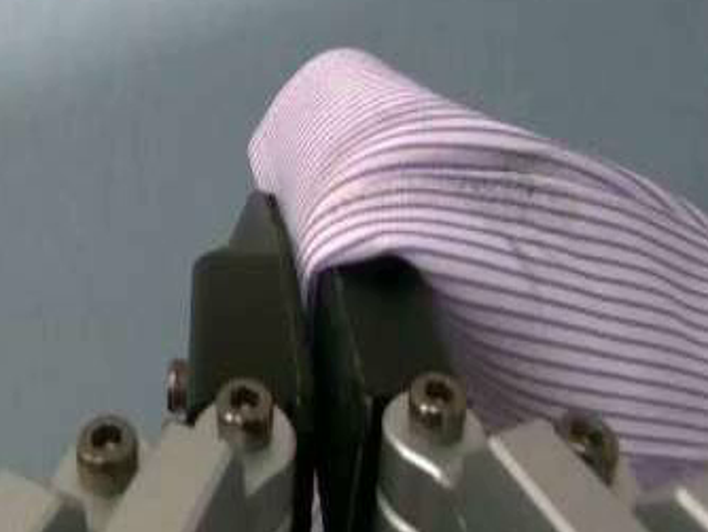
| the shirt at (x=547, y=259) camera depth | 5.5 in |
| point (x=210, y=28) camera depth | 16.9 in |
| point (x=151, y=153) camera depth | 17.2 in |
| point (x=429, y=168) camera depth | 5.2 in |
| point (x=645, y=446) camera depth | 6.0 in |
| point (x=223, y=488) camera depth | 3.1 in |
